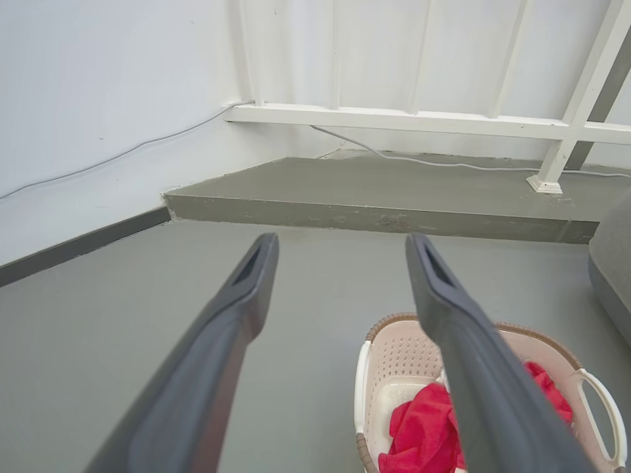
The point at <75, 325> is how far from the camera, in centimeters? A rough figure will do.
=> Around 61cm
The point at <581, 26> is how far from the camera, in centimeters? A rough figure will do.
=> Around 76cm
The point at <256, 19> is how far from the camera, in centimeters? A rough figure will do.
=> Around 68cm
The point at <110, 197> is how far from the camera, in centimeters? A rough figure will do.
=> Around 73cm
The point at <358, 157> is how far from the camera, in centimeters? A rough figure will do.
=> Around 96cm
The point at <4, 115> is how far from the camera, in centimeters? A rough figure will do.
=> Around 54cm
